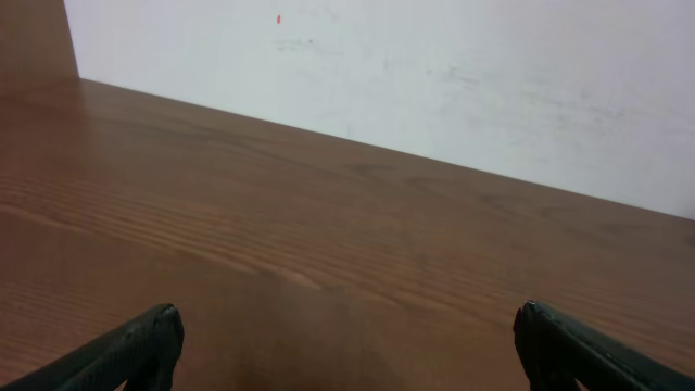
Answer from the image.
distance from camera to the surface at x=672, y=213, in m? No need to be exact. 0.61 m.
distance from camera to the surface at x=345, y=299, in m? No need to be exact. 0.32 m.
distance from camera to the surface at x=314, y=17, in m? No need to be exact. 0.52 m.
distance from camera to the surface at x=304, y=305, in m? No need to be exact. 0.30 m.
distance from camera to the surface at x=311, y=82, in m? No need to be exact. 0.56 m.
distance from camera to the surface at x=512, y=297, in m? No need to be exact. 0.36 m.
